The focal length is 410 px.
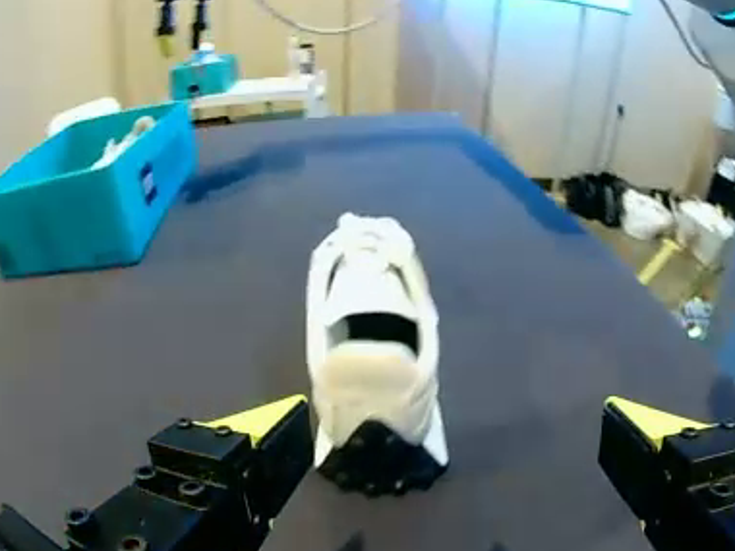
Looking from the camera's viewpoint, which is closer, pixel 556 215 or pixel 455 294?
pixel 455 294

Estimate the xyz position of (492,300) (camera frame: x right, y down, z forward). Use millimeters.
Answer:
(133, 28, 425)

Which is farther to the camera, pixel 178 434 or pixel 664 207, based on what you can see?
pixel 664 207

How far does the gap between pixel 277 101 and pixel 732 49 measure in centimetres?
194.9

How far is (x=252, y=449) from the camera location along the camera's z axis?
86mm

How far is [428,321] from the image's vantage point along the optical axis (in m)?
0.28

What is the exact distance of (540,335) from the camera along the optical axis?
375 mm

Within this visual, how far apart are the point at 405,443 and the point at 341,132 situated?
32.70 inches

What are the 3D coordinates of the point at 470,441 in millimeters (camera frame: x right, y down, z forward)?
(73, 128, 287)

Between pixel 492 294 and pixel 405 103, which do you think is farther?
pixel 405 103

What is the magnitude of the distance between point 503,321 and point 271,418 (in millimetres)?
335

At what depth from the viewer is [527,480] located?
25.4 centimetres

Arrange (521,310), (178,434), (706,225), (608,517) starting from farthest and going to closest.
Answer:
(706,225) → (521,310) → (608,517) → (178,434)

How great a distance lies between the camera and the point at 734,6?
292 millimetres

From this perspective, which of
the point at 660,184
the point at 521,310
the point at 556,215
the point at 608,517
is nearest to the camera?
the point at 608,517

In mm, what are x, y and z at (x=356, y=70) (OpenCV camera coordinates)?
(-104, -1146, 2117)

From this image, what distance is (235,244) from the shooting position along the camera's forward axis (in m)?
0.53

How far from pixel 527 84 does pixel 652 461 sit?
2.40 meters

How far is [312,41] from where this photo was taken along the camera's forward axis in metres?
2.04

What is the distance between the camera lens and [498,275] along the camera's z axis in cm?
46.0

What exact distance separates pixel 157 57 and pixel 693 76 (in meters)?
3.51

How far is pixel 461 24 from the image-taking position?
6.153 feet

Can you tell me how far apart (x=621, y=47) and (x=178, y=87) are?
2.44 m
